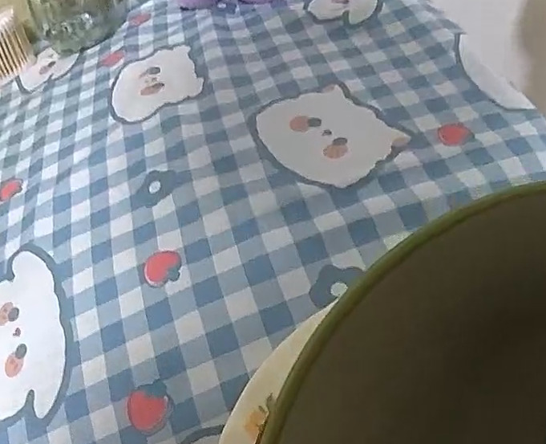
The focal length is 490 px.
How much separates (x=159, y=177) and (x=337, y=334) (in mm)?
261

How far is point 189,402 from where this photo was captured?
219 millimetres

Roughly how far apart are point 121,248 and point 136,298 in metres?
0.039

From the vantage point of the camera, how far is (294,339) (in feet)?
0.599

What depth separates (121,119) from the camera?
1.209 feet

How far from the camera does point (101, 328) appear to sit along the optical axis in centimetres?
25.6

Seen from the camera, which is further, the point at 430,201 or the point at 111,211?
the point at 111,211

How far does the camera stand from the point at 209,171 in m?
0.310

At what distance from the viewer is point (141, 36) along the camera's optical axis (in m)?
0.453

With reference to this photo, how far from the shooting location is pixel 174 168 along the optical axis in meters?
0.319

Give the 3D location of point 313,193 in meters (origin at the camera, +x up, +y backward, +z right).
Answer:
(0.016, -0.282, 0.022)

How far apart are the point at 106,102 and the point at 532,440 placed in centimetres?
39.0

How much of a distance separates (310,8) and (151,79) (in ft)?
0.496

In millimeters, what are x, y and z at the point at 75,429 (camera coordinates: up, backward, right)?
(-94, -223, -107)

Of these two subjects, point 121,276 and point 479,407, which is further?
point 121,276

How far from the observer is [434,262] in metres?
0.080

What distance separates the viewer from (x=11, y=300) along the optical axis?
0.285 m

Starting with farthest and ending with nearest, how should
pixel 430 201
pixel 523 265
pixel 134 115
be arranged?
pixel 134 115 > pixel 430 201 > pixel 523 265

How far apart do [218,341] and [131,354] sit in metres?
0.049

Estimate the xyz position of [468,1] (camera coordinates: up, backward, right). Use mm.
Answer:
(338, -635, 250)

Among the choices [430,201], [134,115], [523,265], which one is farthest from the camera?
[134,115]

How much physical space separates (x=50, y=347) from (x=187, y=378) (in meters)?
0.092
